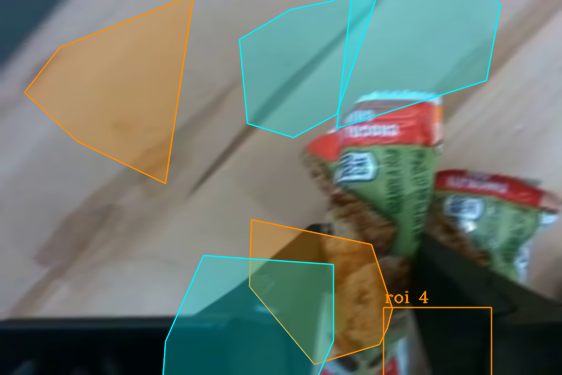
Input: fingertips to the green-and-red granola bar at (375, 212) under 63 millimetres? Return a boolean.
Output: true
